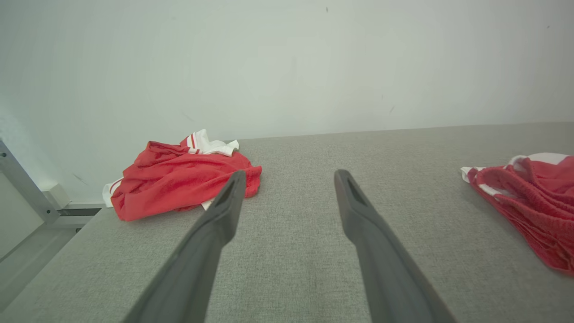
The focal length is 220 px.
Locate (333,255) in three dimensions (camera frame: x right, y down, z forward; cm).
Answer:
(4.4, 8.2, 20.9)

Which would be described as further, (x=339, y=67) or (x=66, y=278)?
(x=339, y=67)

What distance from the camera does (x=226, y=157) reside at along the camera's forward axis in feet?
1.091

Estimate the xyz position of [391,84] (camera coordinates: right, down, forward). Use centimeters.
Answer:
(27.5, -23.0, 57.3)

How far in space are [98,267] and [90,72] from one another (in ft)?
1.986

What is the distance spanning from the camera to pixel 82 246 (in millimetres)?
260

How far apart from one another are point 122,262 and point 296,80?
0.522m

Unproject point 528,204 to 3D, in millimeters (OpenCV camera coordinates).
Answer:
(238, 34, 202)

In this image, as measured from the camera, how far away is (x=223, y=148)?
35.0cm

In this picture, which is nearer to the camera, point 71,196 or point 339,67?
point 339,67

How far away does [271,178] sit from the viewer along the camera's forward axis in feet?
1.049

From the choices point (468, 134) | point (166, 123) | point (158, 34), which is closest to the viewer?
point (468, 134)

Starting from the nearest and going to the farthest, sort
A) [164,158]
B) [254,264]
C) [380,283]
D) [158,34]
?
[380,283] < [254,264] < [164,158] < [158,34]

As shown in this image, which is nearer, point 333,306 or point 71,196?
point 333,306

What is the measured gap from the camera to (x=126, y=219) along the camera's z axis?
0.263m

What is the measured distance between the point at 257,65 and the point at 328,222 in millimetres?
471

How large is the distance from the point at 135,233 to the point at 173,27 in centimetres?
50.7

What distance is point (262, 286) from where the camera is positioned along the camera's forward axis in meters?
0.191

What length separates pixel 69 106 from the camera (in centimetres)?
60.5

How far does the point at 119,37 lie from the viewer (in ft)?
1.720

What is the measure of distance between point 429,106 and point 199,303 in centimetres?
71.9

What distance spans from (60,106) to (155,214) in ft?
2.203

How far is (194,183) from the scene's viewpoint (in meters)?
0.276
